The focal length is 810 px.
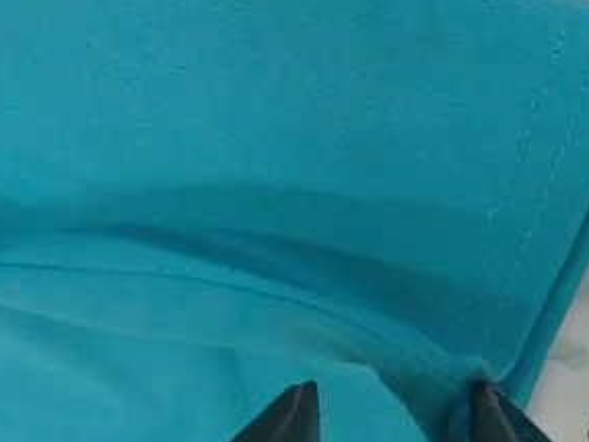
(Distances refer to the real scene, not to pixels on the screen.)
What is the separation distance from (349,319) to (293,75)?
0.179 ft

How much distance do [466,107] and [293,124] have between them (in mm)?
39

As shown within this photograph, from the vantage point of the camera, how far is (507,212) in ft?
0.584

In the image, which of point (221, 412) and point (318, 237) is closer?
point (318, 237)

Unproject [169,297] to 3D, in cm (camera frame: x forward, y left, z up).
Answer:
(18.6, 2.7, -1.8)

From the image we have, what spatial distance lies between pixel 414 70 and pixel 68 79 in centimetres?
7.8

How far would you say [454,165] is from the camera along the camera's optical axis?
0.179 meters

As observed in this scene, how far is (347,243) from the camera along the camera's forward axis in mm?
190

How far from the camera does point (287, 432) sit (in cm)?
11.4

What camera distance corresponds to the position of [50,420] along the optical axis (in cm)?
23.0

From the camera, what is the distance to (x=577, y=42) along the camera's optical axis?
16.3 centimetres

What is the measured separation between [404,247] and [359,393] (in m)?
0.043

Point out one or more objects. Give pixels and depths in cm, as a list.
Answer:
- teal cloth (95,151): 19.8 cm

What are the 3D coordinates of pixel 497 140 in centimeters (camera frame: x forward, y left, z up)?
(17.4, -4.4, 1.7)

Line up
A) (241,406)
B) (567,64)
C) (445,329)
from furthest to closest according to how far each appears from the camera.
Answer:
1. (241,406)
2. (445,329)
3. (567,64)

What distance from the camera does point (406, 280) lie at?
18.8 cm

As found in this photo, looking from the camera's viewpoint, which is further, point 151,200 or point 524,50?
point 151,200

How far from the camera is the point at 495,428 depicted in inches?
4.51
